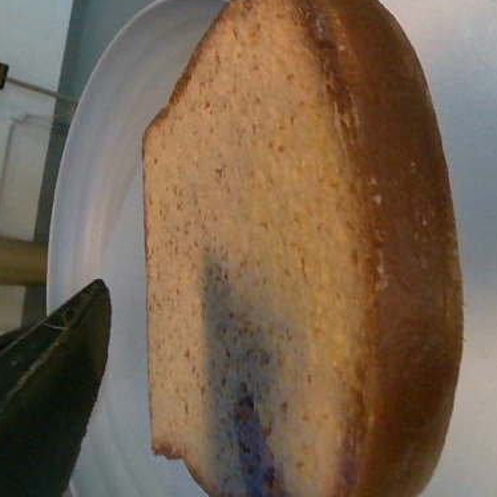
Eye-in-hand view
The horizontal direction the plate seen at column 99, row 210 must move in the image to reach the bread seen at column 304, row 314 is right.
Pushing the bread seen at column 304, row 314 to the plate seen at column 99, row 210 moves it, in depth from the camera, farther
